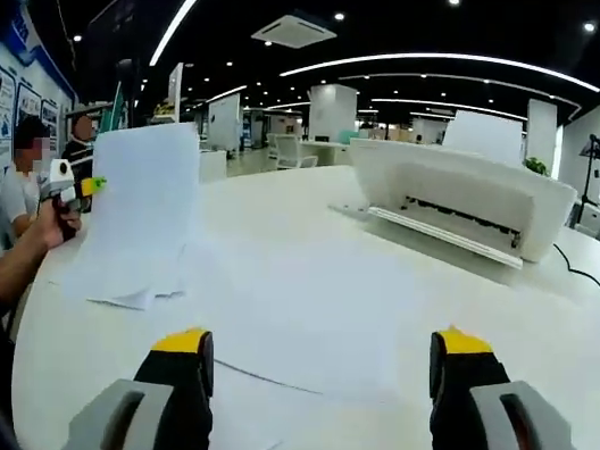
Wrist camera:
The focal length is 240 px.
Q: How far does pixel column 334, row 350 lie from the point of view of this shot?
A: About 16.2 cm
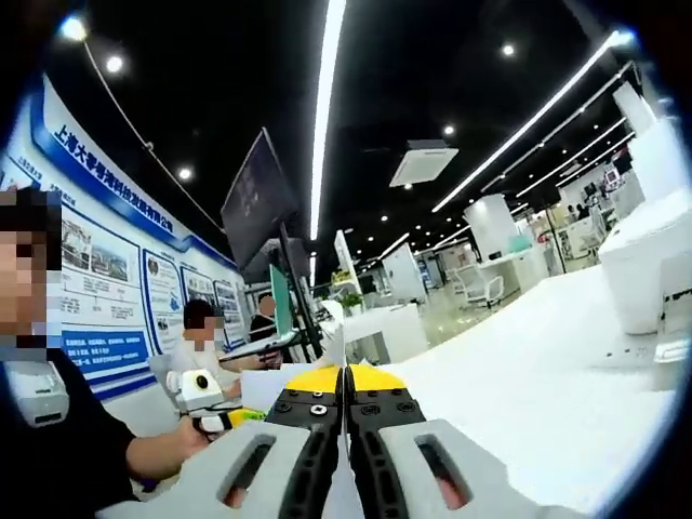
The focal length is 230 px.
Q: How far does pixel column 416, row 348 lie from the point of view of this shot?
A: About 188.9 cm
